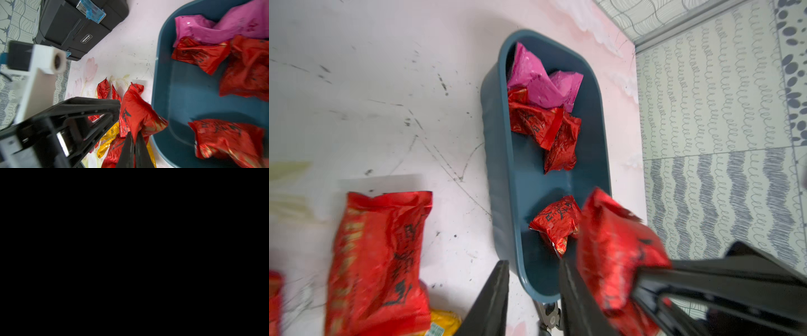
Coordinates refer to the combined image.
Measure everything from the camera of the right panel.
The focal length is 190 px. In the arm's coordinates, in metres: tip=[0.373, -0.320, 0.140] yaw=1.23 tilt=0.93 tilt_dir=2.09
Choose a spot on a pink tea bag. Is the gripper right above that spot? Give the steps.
Pink tea bag: at (542, 84)
Spot straight below the gripper: (453, 237)
Offset right in the picture: about 0.061 m
Offset up in the picture: about 0.148 m
Picture right, in the arm's axes = (cos(yaw), sin(yaw)) = (cos(1.23), sin(1.23)) = (0.334, 0.942)
Picture up, in the arm's axes = (-sin(yaw), cos(yaw)) = (-0.942, 0.334)
Move = offset right * picture right + offset up * picture up = 0.061 * (0.334, 0.942) + 0.148 * (-0.942, 0.334) = (-0.119, 0.107) m
Goal = tip + move = (0.373, -0.320) + (-0.119, 0.107) = (0.254, -0.213) m
Distance to move = sqrt((-0.119)^2 + 0.107^2) = 0.160 m
Lined up (within 0.02 m)? 0.160 >= 0.02, so no
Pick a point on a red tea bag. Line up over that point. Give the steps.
Red tea bag: at (618, 252)
Spot straight below the gripper: (453, 237)
Offset right in the picture: about 0.028 m
Offset up in the picture: about 0.009 m (measured in the arm's xy plane; from this camera angle, the point appears below the landing spot)
Picture right, in the arm's axes = (cos(yaw), sin(yaw)) = (cos(1.23), sin(1.23)) = (0.334, 0.942)
Picture up, in the arm's axes = (-sin(yaw), cos(yaw)) = (-0.942, 0.334)
Move = offset right * picture right + offset up * picture up = 0.028 * (0.334, 0.942) + 0.009 * (-0.942, 0.334) = (0.001, 0.029) m
Goal = tip + move = (0.373, -0.320) + (0.001, 0.029) = (0.374, -0.291) m
Distance to move = sqrt(0.001^2 + 0.029^2) = 0.029 m
Lined up before the move (within 0.02 m)? 0.029 >= 0.02, so no
